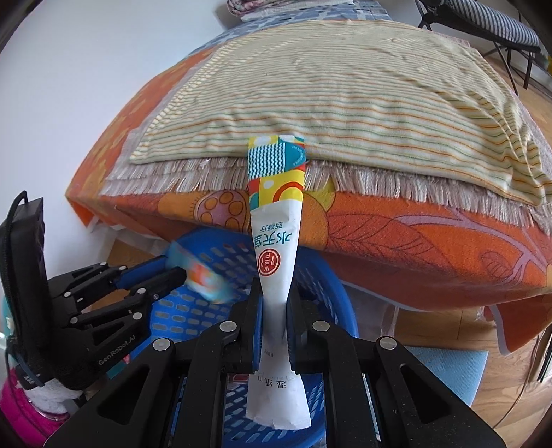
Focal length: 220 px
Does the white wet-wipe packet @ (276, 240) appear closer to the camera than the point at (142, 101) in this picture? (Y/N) Y.
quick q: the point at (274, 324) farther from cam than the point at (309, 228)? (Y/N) N.
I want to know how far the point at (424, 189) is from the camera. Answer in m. Approximately 0.120m.
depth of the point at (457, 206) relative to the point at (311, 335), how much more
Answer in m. Approximately 0.034m.
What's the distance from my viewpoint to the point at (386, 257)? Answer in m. Approximately 0.113m.
